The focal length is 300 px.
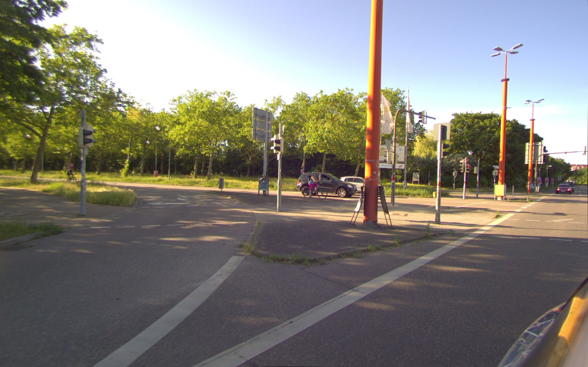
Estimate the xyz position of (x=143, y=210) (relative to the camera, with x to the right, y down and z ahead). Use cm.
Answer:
(-580, 117, 1202)

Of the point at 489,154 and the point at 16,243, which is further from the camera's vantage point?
the point at 489,154

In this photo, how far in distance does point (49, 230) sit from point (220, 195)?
1182 cm

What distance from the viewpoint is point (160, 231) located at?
313 inches

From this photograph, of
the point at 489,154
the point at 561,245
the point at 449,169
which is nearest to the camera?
the point at 561,245

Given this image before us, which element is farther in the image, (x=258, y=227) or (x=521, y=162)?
(x=521, y=162)

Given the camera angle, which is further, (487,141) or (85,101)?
(487,141)

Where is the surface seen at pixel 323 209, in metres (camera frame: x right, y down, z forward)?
(1.48, 1.26, 13.36)

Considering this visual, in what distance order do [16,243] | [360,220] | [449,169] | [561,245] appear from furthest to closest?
1. [449,169]
2. [360,220]
3. [561,245]
4. [16,243]

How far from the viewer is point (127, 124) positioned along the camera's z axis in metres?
42.2

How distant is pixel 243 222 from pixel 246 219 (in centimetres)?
67

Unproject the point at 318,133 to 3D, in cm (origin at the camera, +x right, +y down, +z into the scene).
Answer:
(286, -446, 3043)

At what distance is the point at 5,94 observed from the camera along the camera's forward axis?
11432 millimetres

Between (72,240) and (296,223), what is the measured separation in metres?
5.54

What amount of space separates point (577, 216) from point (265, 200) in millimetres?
14215

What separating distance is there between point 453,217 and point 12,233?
14078 millimetres

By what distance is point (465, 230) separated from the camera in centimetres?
935

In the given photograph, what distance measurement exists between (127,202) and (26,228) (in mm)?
6549

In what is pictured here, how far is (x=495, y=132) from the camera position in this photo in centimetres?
5043

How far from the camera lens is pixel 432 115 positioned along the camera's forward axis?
69.6 ft

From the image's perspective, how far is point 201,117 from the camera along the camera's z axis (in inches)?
1444

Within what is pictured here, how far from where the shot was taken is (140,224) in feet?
29.5

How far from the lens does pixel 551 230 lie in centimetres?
944
